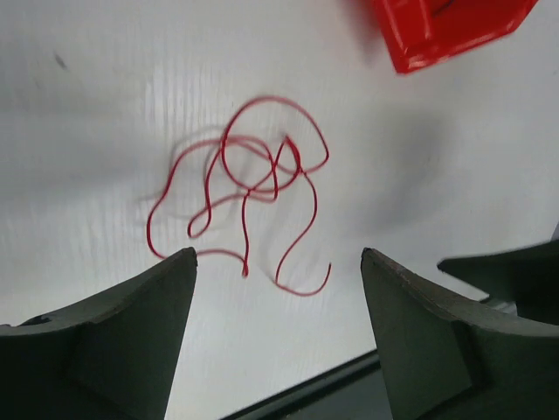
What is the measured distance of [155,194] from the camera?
0.19 meters

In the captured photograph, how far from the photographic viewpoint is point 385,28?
202 mm

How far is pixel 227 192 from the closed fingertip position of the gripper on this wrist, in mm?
78

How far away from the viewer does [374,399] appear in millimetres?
449

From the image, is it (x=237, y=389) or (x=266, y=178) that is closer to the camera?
(x=266, y=178)

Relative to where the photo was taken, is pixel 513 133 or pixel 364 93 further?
pixel 513 133

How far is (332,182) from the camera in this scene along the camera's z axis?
26.0 centimetres

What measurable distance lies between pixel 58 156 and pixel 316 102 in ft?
0.49

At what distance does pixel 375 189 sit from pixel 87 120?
0.22 metres

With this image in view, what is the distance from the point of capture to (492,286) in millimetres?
280

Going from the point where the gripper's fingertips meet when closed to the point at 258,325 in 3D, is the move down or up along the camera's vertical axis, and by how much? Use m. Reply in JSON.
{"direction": "down", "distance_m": 0.068}

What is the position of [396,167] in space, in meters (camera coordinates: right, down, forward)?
(0.103, -0.045, 0.295)

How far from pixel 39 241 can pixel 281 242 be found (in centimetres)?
14.9

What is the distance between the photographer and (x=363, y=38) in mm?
222

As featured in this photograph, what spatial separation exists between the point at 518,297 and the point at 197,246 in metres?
0.26

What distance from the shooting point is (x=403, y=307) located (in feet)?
0.33

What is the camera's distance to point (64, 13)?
5.43 inches

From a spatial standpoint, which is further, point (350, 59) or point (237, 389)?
point (237, 389)

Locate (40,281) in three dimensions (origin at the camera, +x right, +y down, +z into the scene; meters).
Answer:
(-0.122, 0.031, 0.174)

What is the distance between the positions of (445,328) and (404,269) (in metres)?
0.04

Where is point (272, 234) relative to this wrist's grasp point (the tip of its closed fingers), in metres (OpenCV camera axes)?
(-0.002, -0.007, 0.098)

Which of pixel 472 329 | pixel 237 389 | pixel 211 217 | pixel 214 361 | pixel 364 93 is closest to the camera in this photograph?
pixel 472 329

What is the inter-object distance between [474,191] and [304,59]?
11.62 inches

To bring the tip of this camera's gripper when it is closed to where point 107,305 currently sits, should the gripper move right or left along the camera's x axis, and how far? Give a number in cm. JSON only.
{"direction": "left", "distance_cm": 4.1}

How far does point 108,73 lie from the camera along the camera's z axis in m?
0.15

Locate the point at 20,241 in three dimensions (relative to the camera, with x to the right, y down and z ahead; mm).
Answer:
(-123, 10, 162)

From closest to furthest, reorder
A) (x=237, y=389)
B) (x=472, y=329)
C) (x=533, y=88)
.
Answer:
(x=472, y=329) → (x=237, y=389) → (x=533, y=88)
